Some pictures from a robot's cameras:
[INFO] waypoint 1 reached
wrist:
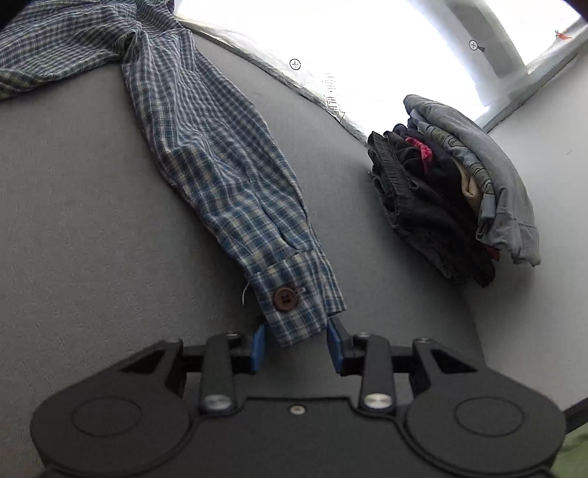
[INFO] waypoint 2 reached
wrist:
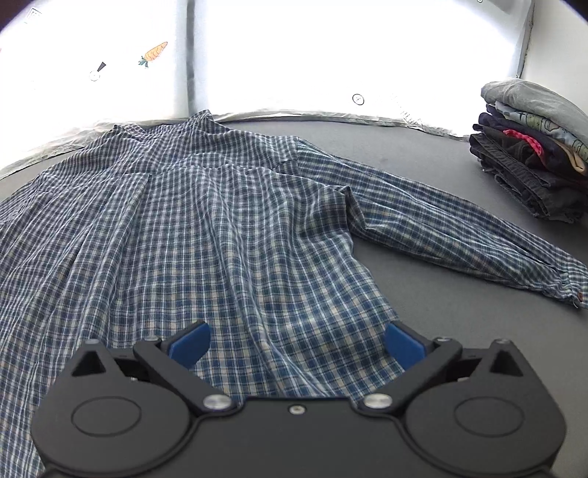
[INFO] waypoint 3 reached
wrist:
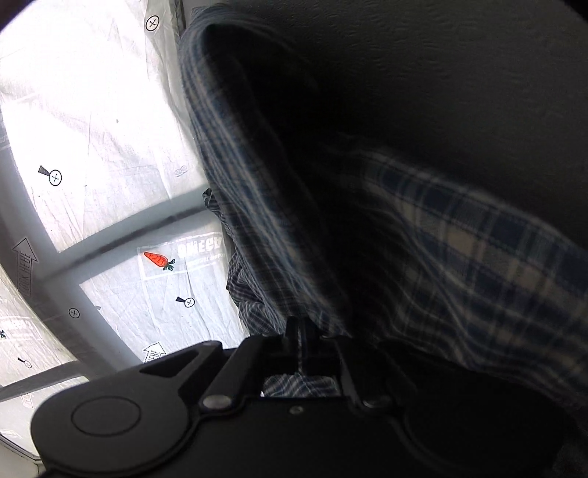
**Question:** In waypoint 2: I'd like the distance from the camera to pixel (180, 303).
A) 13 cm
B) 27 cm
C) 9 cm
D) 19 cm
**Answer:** D

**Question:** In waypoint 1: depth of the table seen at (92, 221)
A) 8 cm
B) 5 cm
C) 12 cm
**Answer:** C

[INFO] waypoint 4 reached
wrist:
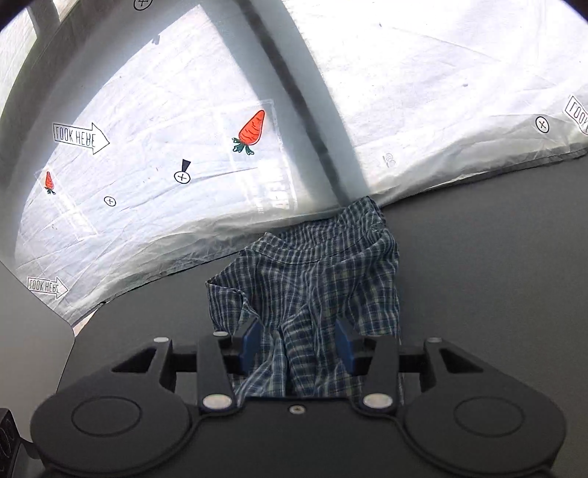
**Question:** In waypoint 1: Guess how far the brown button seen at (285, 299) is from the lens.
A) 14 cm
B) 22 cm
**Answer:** A

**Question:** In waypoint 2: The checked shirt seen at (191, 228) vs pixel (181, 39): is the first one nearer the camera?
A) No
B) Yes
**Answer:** B

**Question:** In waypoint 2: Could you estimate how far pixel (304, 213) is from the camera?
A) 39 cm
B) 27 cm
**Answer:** B

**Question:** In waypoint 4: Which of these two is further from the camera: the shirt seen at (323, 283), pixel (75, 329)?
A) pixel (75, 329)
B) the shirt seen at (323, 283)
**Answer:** A

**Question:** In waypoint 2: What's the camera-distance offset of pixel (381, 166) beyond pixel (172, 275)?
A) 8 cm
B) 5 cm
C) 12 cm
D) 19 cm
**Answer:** D

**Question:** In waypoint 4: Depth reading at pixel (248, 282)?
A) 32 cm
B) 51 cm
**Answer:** A

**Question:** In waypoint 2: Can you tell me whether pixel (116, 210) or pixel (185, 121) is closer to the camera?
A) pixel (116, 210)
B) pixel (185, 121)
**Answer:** A

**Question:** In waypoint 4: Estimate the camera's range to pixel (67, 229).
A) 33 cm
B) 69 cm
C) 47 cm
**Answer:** C

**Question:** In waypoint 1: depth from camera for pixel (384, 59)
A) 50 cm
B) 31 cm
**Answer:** A

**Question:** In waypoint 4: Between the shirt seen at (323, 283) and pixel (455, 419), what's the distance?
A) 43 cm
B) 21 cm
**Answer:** B

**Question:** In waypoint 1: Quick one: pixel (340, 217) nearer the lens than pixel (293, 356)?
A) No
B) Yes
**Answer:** A

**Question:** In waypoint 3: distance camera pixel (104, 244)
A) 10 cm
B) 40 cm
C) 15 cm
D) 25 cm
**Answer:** B

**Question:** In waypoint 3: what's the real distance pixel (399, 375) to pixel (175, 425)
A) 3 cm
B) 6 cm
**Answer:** B

